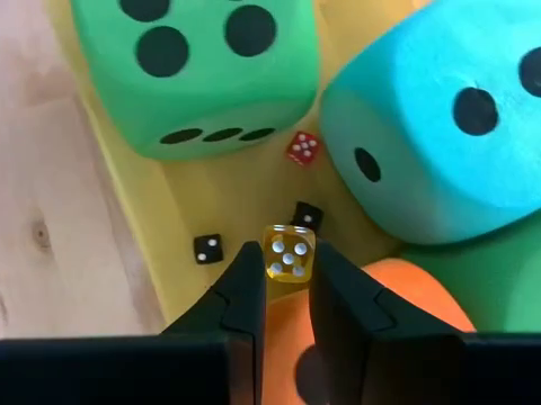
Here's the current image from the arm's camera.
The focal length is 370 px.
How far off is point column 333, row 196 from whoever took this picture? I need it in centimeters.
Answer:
20.0 centimetres.
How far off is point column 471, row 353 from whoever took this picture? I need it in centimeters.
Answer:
3.7 centimetres.
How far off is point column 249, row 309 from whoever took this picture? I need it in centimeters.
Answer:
6.7 centimetres.
